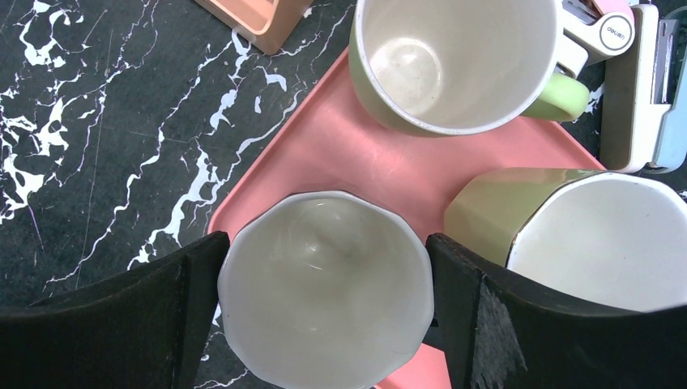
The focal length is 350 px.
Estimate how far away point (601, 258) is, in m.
0.175
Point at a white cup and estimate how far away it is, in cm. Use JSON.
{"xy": [344, 335], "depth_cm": 14.4}
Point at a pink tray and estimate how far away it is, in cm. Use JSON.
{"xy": [332, 151], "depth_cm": 23.8}
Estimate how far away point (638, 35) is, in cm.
21.5
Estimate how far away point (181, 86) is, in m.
0.230
